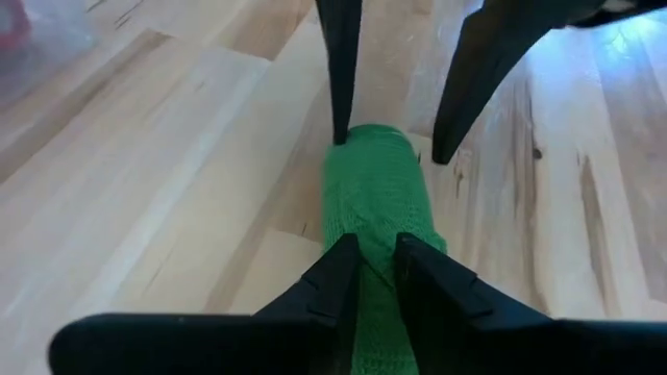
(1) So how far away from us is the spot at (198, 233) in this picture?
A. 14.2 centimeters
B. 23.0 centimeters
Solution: A. 14.2 centimeters
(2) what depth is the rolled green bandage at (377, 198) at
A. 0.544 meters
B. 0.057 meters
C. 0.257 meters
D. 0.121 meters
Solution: D. 0.121 meters
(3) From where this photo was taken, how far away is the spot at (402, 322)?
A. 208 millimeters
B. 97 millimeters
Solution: B. 97 millimeters
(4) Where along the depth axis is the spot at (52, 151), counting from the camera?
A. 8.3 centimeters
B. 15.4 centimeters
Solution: B. 15.4 centimeters
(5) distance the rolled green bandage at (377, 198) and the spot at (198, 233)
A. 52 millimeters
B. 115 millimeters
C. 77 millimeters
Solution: C. 77 millimeters
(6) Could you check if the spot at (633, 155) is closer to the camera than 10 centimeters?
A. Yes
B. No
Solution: B. No
